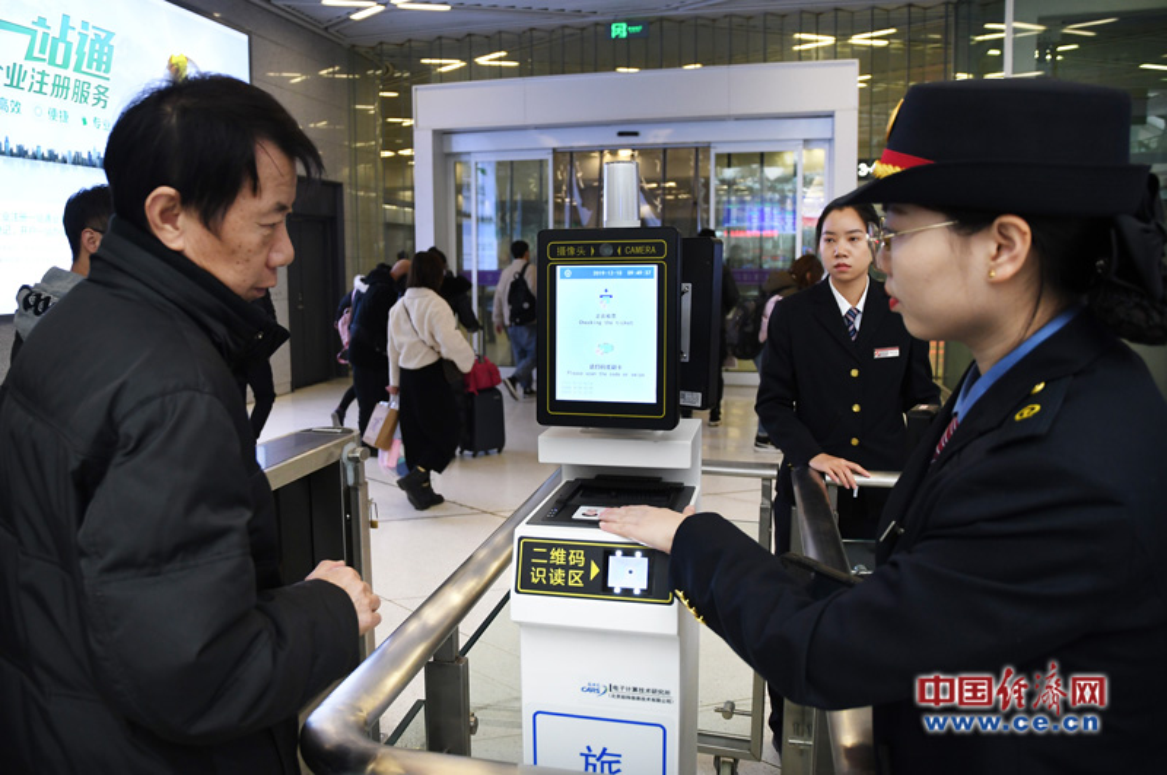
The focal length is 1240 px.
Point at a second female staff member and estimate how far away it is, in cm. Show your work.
Pixel: (840, 377)
Edge pixels: (843, 534), (846, 205)
Size in pixels = sqrt((846 - 843)^2 + (534 - 205)^2) = 329 px
Actual size: about 91.9 cm
Distance = focal length * actual size / size in pixels = 1240 * 91.9 / 329 = 346.4 cm
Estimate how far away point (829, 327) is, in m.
3.447
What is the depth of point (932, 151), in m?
1.803
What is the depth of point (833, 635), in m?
1.761
